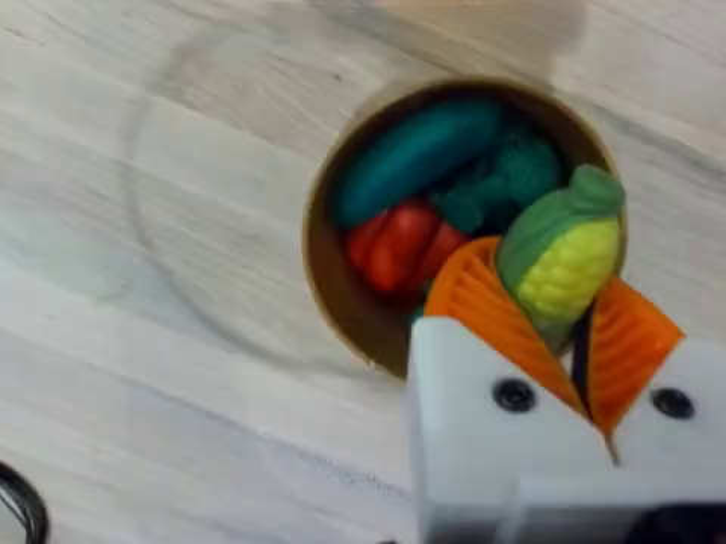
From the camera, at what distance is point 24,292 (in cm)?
37.2

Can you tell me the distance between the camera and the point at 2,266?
372 millimetres

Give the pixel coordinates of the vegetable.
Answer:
(564, 262)

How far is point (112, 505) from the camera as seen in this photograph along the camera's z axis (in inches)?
15.33

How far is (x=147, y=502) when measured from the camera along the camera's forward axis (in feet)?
1.269

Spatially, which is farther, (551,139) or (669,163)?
(669,163)

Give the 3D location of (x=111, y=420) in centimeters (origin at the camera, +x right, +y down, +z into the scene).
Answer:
(-16.9, 10.0, 38.0)

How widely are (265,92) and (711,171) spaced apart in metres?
0.273

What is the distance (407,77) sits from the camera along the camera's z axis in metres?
0.326

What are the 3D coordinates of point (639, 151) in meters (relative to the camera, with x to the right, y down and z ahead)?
(0.166, -0.072, 0.322)

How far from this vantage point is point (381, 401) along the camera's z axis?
1.177 feet

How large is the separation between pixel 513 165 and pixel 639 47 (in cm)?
14.0

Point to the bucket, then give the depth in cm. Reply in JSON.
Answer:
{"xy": [331, 295], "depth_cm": 26.9}

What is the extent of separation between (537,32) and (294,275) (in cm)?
20.7

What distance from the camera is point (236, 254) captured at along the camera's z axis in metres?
0.356

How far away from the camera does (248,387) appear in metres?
0.367

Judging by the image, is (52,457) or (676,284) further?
(52,457)

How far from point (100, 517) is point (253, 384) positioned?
0.488 feet

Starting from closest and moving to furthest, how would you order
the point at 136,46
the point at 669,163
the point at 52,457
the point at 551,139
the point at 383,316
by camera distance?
the point at 551,139 → the point at 383,316 → the point at 669,163 → the point at 136,46 → the point at 52,457
